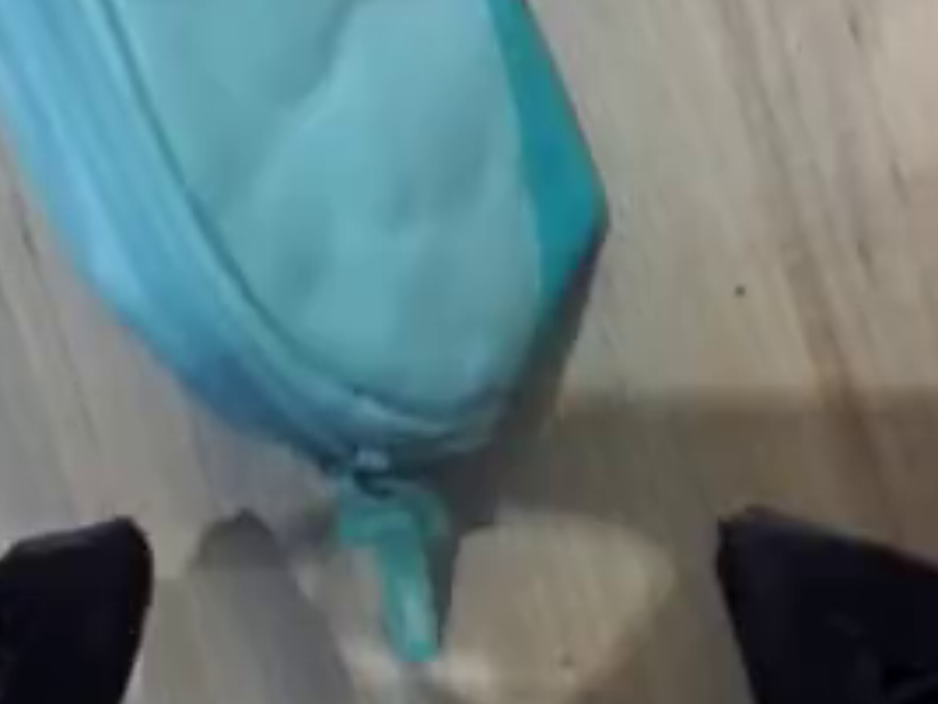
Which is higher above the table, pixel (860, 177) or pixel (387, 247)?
The one that's higher is pixel (387, 247).
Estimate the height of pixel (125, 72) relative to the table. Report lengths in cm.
Measured up from the table, pixel (125, 72) is at 9.4 cm.
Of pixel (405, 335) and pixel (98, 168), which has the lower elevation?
The one that's lower is pixel (405, 335).
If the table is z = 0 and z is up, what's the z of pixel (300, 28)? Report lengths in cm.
Relative to the table, the height of pixel (300, 28) is 7.0 cm.
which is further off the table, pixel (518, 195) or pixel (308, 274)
Of pixel (518, 195) and pixel (308, 274), pixel (308, 274) is higher.
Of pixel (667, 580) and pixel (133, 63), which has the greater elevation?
The one that's higher is pixel (133, 63).
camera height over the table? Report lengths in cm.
The lens's height over the table is 23.2 cm.
